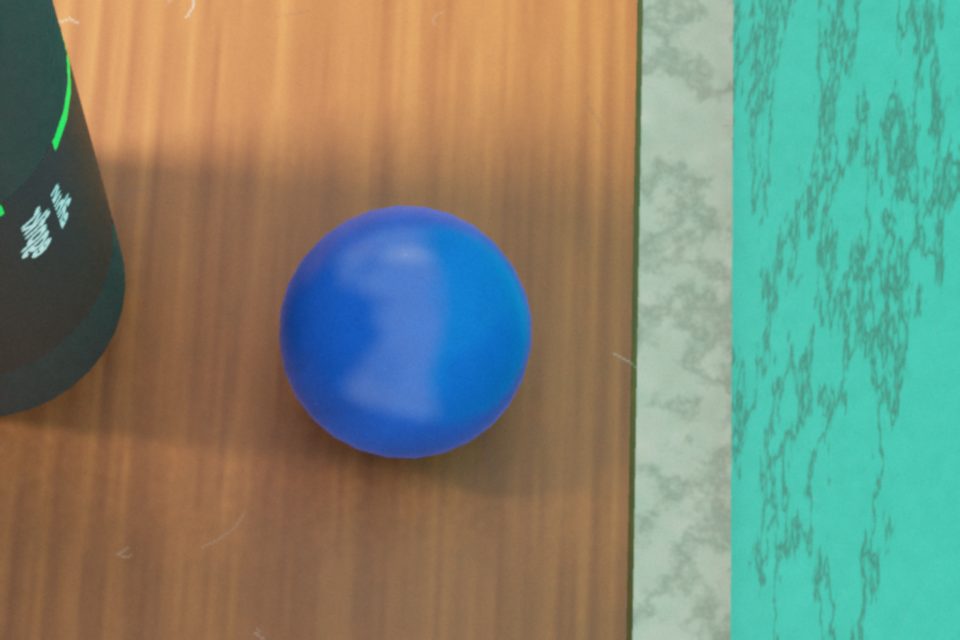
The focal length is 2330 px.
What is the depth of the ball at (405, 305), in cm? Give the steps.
Physical size ≈ 6.5 cm
Opposite edges: (405, 206), (405, 457)
Size in pixels = 457 − 206 = 251 px
Distance from the camera = focal length × physical size ÷ size in pixels = 2330 × 6.5 ÷ 251 = 60.3 cm
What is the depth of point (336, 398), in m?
0.593
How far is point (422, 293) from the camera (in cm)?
58.5
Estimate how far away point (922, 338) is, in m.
0.961
